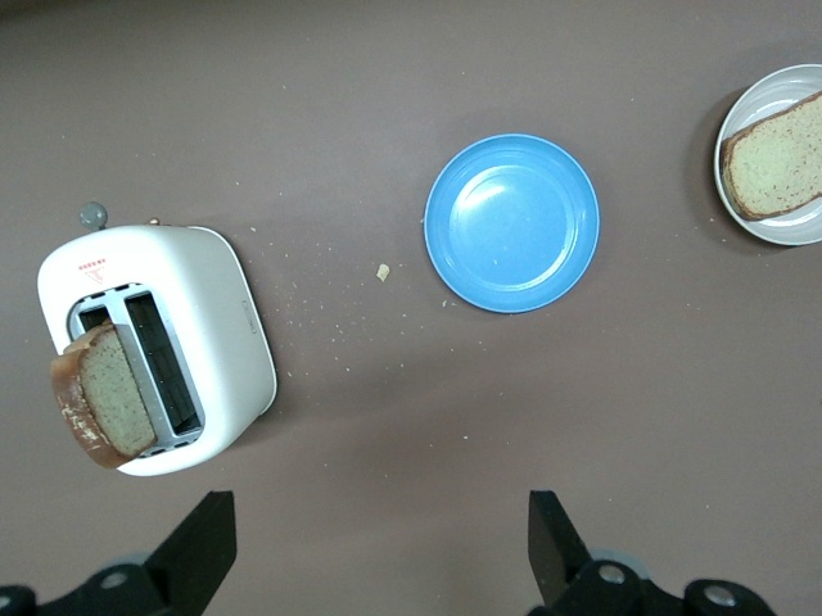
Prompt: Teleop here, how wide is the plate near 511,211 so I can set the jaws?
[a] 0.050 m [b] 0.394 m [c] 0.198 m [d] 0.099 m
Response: c

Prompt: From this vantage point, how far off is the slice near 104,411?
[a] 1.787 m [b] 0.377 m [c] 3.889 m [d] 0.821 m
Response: b

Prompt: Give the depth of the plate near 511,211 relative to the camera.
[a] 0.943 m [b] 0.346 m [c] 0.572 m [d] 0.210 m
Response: c

